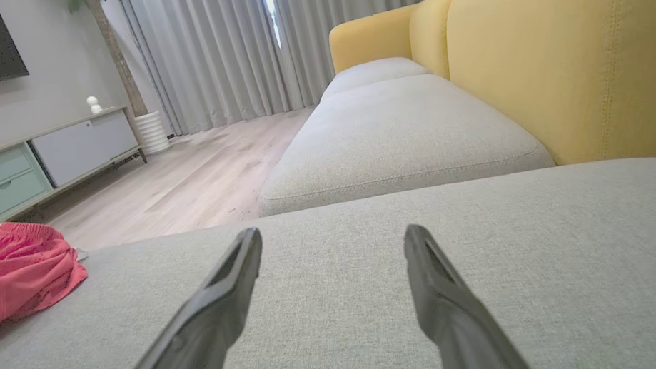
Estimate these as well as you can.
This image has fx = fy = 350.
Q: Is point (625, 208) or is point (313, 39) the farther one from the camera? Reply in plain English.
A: Point (313, 39), by depth.
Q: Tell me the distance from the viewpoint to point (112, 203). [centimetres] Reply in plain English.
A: Point (112, 203) sits about 214.0cm away.
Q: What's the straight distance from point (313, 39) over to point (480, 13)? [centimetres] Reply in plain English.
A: ~277.1cm
